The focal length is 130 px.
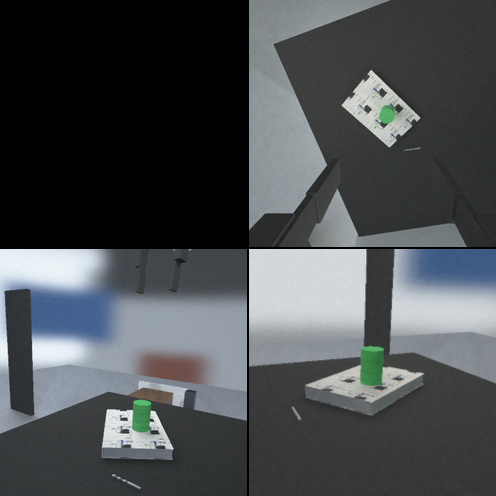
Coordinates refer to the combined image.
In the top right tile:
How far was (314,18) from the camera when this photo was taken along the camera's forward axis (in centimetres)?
113.7

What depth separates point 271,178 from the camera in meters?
1.67

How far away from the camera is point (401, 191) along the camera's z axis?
51.5 centimetres

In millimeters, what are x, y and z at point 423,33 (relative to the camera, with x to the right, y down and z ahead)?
(144, -250, 362)

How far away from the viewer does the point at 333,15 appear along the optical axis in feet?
3.64

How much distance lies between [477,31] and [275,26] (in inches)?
58.62

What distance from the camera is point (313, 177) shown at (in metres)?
1.58

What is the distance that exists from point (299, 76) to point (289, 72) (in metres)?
0.03

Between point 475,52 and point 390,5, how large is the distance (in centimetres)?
26.6

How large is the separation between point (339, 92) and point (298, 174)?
151.2 centimetres

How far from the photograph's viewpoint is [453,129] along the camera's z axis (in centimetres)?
42.1

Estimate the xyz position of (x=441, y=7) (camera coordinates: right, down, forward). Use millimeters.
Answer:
(183, -307, 340)

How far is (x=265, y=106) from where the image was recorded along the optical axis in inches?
55.98

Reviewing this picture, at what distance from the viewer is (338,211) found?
5.507ft

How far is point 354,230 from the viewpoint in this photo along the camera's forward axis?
1732 mm

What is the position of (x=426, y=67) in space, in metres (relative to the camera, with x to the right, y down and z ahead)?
(0.161, -0.166, 0.384)

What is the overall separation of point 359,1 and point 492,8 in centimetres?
105.4
